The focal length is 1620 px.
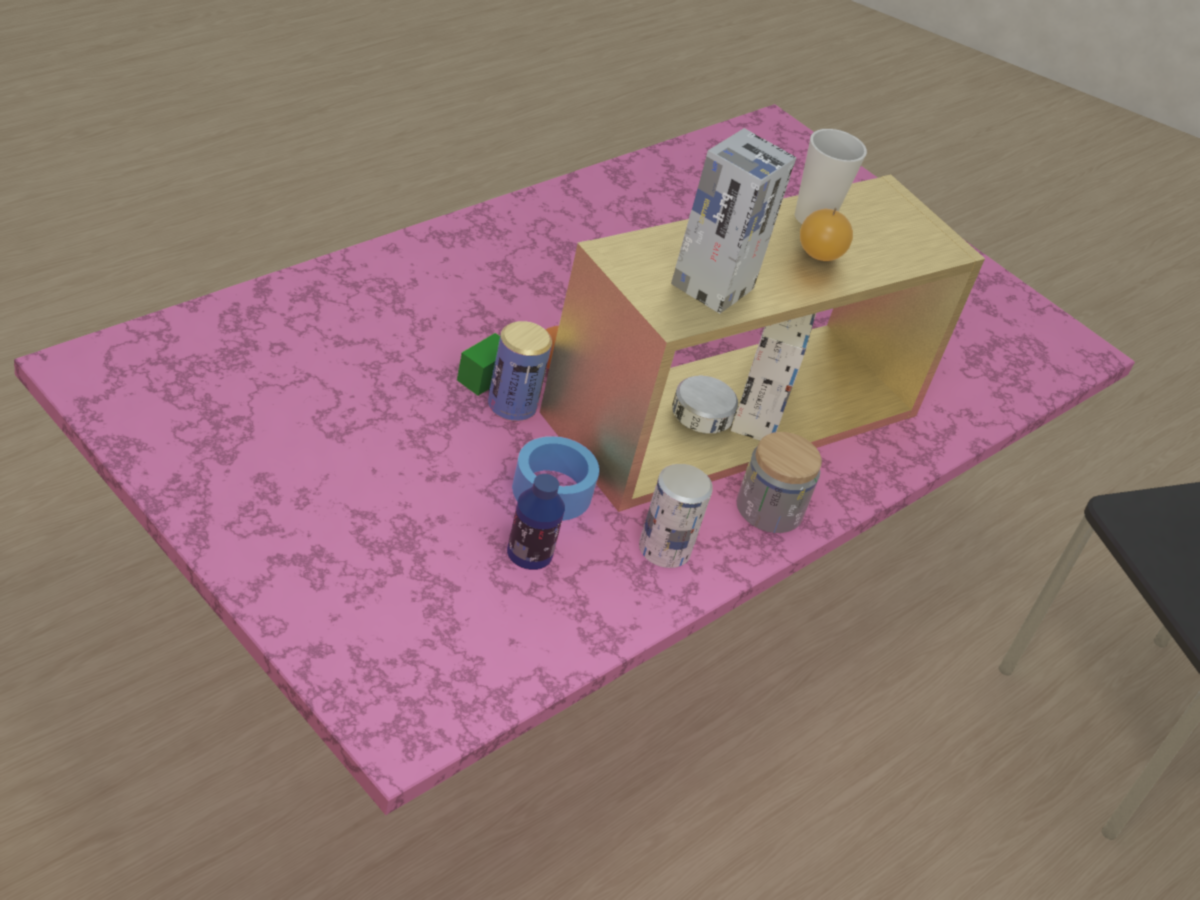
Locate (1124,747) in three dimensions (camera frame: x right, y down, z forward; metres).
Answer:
(0.997, 0.566, 3.089)

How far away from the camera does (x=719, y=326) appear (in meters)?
1.899

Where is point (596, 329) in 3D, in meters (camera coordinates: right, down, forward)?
(-0.004, -0.147, 1.979)

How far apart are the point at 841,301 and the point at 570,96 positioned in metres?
2.579

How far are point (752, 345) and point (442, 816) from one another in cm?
95.9

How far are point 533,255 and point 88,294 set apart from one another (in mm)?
1448

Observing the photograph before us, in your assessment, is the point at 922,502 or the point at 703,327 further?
the point at 922,502

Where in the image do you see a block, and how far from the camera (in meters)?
(478, 365), 2.123 meters

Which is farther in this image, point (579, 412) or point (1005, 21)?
point (1005, 21)

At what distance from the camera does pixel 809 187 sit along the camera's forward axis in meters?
2.051

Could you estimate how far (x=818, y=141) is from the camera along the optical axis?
2.057 m

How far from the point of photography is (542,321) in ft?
7.526

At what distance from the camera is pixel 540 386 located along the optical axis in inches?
82.94

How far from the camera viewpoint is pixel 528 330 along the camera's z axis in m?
2.078

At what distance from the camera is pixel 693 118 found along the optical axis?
446.8cm

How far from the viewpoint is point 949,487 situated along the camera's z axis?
3.543m

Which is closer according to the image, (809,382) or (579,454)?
(579,454)

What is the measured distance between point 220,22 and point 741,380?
2644mm
